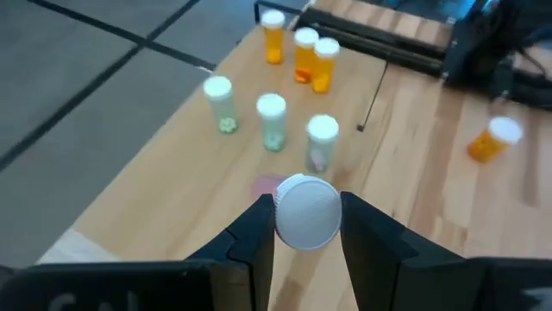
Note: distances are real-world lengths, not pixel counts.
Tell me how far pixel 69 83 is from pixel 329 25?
170.8 centimetres

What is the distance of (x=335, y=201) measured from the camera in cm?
10.0

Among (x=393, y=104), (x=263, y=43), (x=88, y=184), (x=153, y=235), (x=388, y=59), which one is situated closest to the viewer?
(x=153, y=235)

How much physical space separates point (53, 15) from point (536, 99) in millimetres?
2711

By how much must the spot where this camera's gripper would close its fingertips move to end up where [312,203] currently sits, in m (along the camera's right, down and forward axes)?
(0.002, -0.003, -0.011)

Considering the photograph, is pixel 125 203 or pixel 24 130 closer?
pixel 125 203

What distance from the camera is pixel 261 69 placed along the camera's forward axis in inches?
14.18

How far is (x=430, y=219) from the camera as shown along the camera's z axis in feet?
1.338

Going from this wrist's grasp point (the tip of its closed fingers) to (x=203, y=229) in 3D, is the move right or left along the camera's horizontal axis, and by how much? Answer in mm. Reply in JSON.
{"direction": "left", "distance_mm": 78}

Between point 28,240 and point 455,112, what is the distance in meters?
1.586

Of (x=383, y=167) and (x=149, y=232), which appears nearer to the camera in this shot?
(x=149, y=232)

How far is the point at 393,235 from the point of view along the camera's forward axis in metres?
0.070

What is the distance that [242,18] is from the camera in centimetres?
197.0

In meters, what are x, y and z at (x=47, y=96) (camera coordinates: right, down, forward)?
(-1.337, -0.356, 1.593)

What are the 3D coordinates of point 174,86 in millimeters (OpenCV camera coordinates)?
(-606, -414, 1619)

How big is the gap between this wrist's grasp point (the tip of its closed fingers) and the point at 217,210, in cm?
16.9

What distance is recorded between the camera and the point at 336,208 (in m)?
0.100

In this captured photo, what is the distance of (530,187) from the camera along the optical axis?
0.434 metres

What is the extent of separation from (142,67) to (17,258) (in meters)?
1.145

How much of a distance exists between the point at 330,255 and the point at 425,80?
0.402 metres

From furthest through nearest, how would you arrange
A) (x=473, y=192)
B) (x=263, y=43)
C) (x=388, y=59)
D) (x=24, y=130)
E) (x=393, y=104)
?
(x=24, y=130), (x=388, y=59), (x=393, y=104), (x=473, y=192), (x=263, y=43)

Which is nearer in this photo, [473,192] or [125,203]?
[125,203]

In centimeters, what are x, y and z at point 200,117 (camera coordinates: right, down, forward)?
(-8.9, -4.7, 31.9)

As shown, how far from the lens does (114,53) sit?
1.783 m

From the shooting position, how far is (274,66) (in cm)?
36.3

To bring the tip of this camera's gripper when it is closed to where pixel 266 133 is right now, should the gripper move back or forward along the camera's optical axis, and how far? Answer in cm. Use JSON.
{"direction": "forward", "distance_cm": 16.1}

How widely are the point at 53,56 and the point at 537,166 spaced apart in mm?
2371
